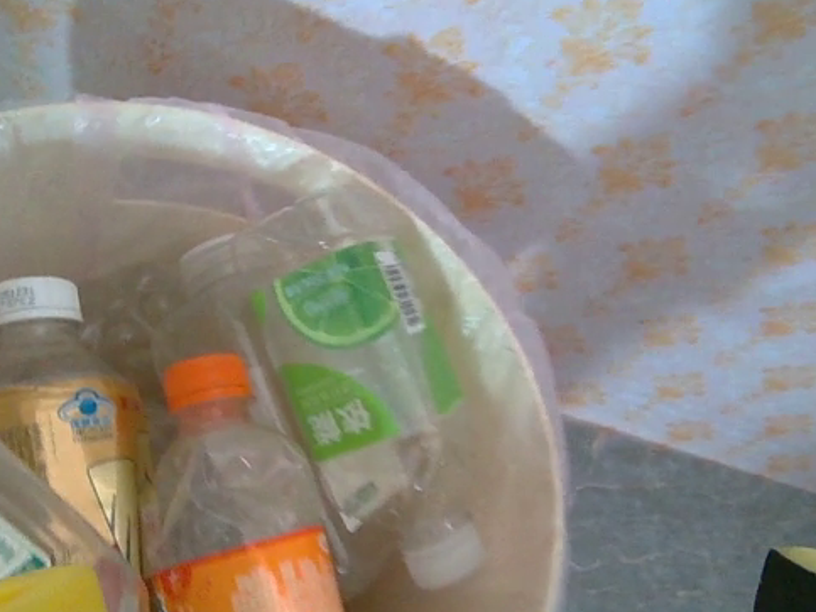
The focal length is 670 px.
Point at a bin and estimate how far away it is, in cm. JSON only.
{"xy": [73, 190], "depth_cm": 26.5}
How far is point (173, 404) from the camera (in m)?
0.24
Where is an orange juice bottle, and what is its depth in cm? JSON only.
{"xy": [242, 579], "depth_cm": 21.1}
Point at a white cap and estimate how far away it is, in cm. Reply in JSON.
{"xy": [27, 298], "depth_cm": 23.6}
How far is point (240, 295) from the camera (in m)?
0.27
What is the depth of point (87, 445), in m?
0.22
